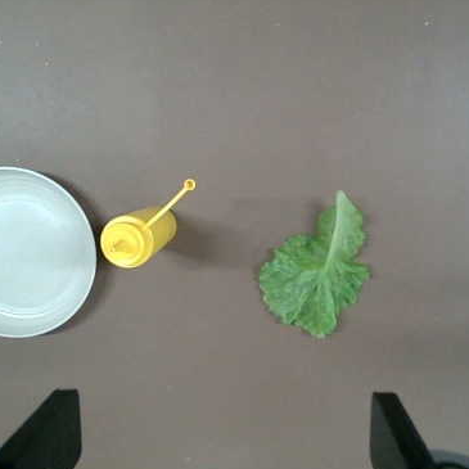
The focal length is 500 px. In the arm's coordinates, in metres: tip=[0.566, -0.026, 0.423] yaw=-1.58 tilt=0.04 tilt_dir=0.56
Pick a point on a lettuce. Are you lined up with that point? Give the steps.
Lettuce: at (318, 274)
Where the gripper would land: (257, 243)
Error right in the picture ≈ 0.069 m
Error up in the picture ≈ -0.034 m
Picture right, in the arm's axes = (cos(yaw), sin(yaw)) = (cos(-1.58), sin(-1.58)) = (-0.009, -1.000)
Picture up, in the arm's axes = (-sin(yaw), cos(yaw)) = (1.000, -0.009)
Move = error right * picture right + error up * picture up = 0.069 * (-0.009, -1.000) + (-0.034) * (1.000, -0.009) = (-0.035, -0.069) m
Target = tip + move = (0.566, -0.026) + (-0.035, -0.069) = (0.531, -0.095) m
Length of the move = sqrt((-0.035)^2 + (-0.069)^2) = 0.077 m
Lined up (within 0.02 m)? 0.077 >= 0.02, so no
